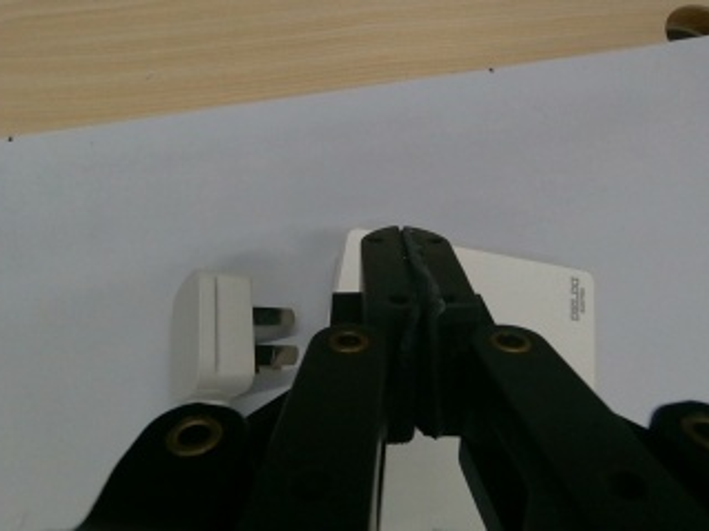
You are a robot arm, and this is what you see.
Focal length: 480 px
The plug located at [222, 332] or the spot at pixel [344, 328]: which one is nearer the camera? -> spot at pixel [344, 328]
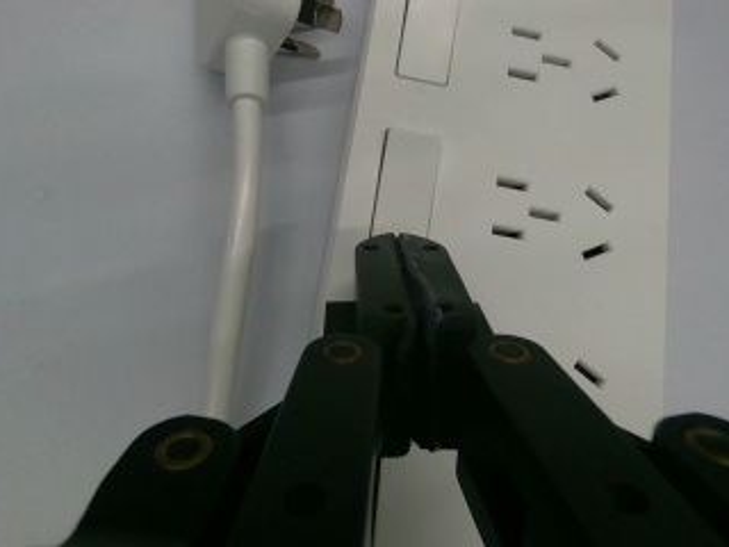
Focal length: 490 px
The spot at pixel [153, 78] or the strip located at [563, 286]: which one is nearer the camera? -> strip located at [563, 286]
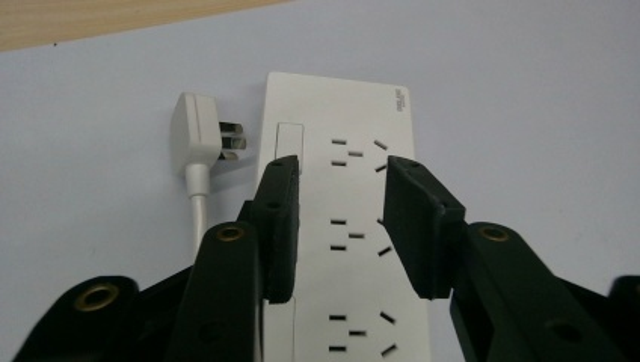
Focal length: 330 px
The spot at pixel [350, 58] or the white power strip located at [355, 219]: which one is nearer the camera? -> white power strip located at [355, 219]
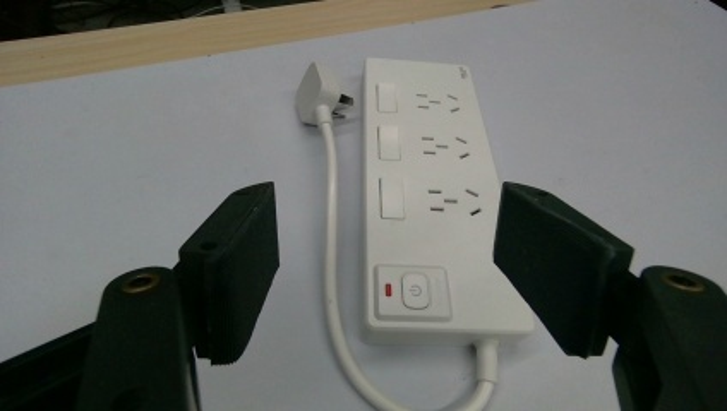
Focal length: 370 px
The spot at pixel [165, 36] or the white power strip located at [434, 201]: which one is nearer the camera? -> white power strip located at [434, 201]
